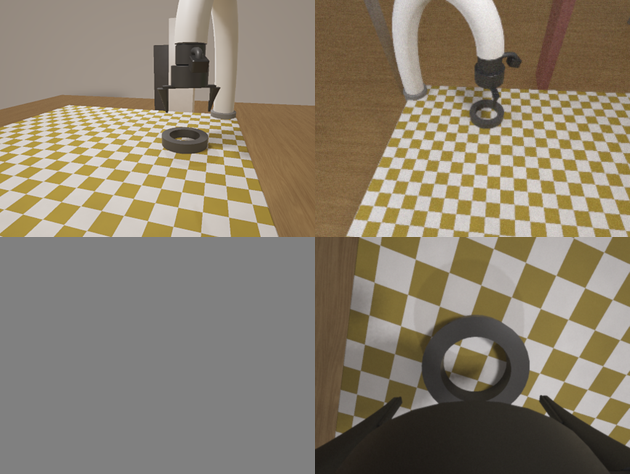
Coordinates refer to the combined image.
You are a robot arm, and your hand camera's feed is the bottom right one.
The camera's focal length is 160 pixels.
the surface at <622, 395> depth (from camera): 213 millimetres
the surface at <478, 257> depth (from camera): 161 millimetres
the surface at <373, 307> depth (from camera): 174 millimetres
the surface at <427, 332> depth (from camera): 184 millimetres
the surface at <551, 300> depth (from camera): 175 millimetres
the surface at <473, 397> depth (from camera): 196 millimetres
